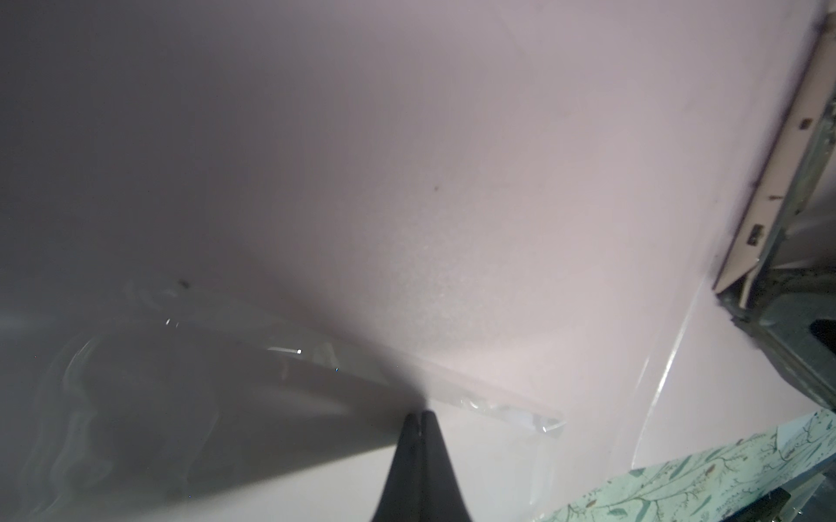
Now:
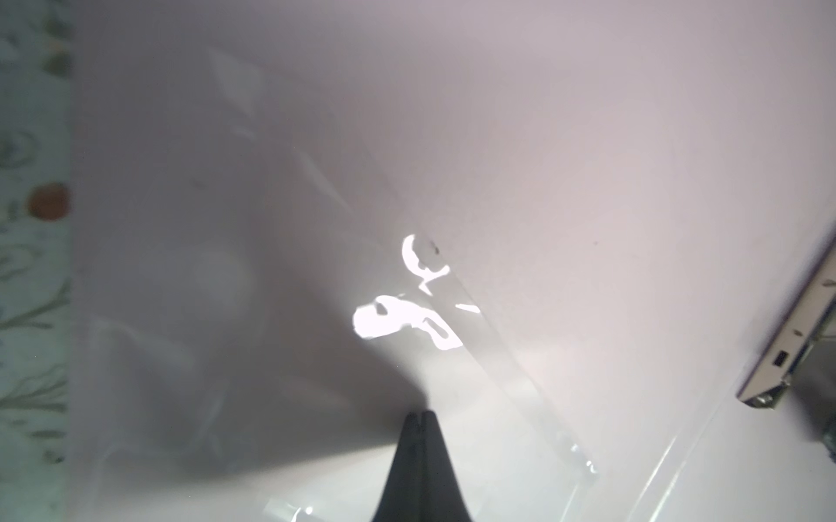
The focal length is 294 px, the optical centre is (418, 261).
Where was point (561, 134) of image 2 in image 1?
out of view
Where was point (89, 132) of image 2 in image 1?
out of view
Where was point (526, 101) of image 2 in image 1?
out of view
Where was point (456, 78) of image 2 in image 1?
out of view
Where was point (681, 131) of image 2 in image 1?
out of view
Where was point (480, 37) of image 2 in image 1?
out of view
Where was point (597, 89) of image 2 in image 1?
out of view
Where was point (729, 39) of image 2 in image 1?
out of view
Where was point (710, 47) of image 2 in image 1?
out of view
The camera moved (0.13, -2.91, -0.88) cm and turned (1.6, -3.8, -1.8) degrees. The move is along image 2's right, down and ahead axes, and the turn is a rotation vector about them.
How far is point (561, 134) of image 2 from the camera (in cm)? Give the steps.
Same point in image 1: out of view, so can't triangulate
Depth ≈ 7.1 cm
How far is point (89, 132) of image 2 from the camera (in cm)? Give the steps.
Same point in image 1: out of view, so can't triangulate
Depth ≈ 4.8 cm
